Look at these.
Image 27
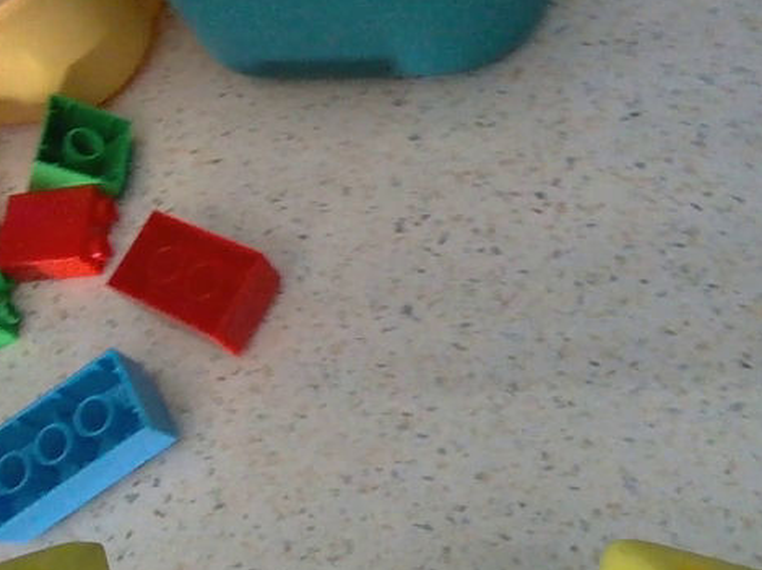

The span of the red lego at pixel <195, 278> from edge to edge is 3.2 centimetres.
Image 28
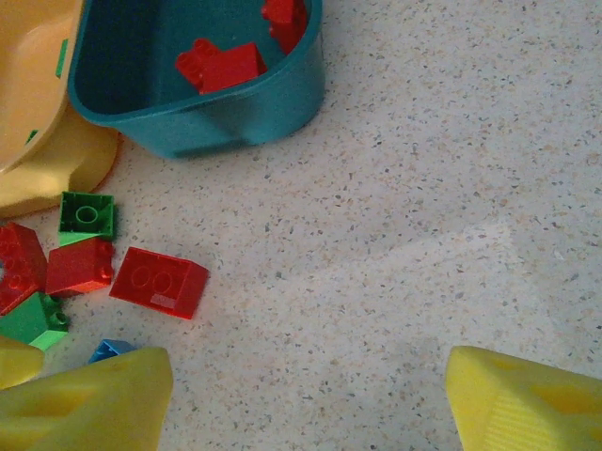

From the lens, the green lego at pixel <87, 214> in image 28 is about 25.3 centimetres away.
